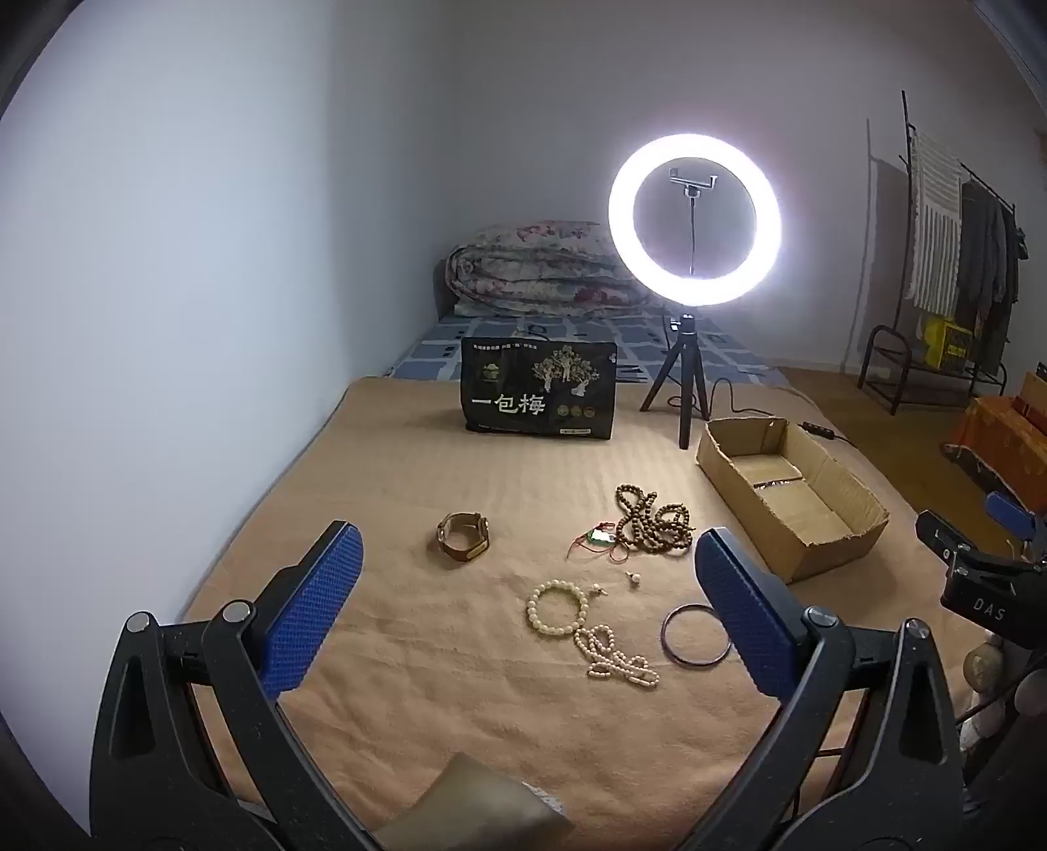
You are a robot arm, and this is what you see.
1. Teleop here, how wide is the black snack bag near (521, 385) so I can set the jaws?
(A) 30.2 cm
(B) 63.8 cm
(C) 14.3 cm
C
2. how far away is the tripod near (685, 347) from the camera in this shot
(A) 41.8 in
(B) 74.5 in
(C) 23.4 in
C
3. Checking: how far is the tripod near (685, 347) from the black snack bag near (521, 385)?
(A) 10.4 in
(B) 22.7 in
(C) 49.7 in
A
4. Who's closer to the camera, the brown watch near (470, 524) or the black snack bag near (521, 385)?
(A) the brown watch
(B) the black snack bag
A
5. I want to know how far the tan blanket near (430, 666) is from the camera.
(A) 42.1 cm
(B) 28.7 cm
B
